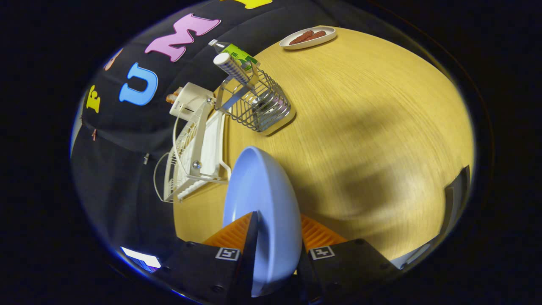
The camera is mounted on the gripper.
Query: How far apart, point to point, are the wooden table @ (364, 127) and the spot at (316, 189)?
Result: 10.0 centimetres
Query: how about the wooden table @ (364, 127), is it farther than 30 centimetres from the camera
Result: no
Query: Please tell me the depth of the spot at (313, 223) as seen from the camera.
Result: 10.8 centimetres
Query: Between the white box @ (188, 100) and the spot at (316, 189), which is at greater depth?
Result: the white box @ (188, 100)
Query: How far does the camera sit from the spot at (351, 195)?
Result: 12.4 centimetres
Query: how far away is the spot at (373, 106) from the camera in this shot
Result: 12.7 centimetres
